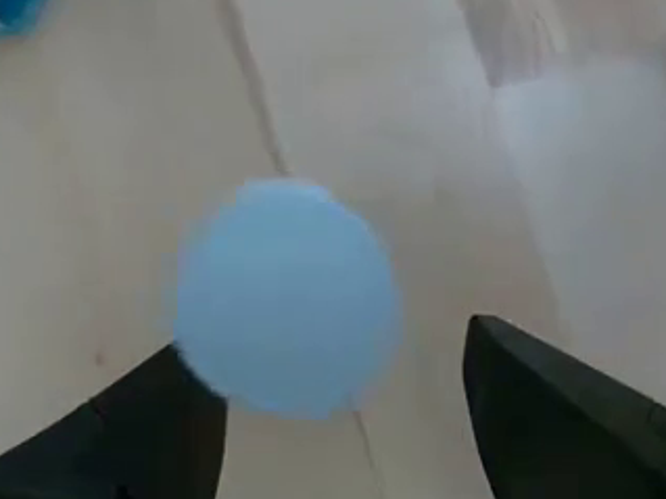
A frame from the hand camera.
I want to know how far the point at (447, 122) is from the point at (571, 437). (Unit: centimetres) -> around 7.8 cm
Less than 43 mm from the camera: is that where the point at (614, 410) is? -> nope
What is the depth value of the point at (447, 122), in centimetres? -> around 13.7 cm
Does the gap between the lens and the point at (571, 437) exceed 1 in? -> yep
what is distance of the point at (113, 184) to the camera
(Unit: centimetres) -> around 13.9 cm
